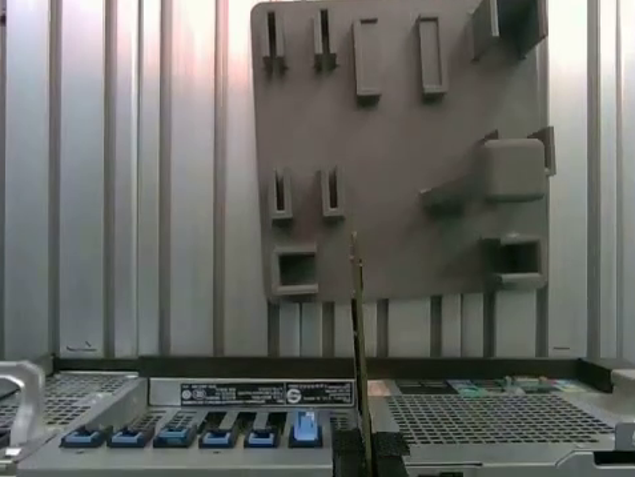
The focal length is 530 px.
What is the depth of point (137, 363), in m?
0.366
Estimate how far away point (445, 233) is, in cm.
38.1
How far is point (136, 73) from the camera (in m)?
0.381
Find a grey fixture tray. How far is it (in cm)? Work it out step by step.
Position in the image: (402, 132)
Edges: (259, 154), (553, 138)
Apparent size = √((553 - 259)² + (154 - 138)²) = 294 px
Real size ≈ 20.0 cm
Distance from the camera = focal length · real size / apparent size = 530 · 20.0 / 294 = 36.1 cm
